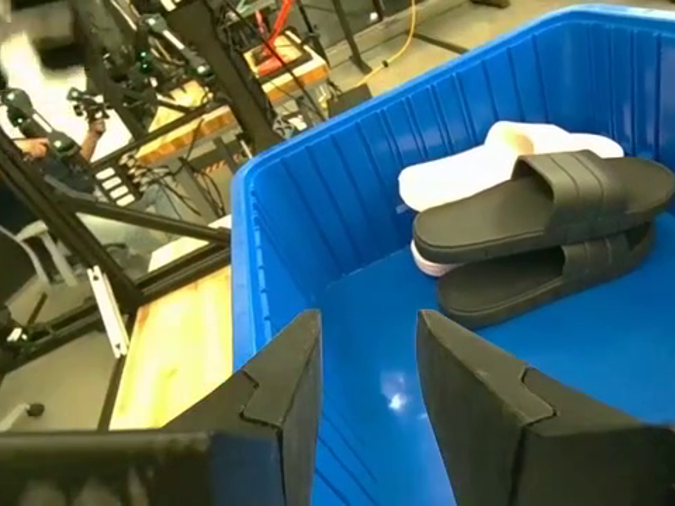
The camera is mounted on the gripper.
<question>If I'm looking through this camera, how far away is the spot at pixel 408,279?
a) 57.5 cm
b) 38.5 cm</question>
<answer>a) 57.5 cm</answer>
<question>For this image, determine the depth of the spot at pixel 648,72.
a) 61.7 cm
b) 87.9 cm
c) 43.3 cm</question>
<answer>c) 43.3 cm</answer>
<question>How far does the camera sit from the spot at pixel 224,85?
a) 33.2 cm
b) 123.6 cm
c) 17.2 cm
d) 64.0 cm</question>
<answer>d) 64.0 cm</answer>
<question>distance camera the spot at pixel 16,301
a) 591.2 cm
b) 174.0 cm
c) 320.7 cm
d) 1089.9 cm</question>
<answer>c) 320.7 cm</answer>
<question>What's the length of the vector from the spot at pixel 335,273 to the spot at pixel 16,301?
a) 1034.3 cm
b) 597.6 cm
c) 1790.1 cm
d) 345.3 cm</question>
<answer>d) 345.3 cm</answer>
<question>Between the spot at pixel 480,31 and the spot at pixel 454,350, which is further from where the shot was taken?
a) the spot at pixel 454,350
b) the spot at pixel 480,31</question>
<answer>b) the spot at pixel 480,31</answer>
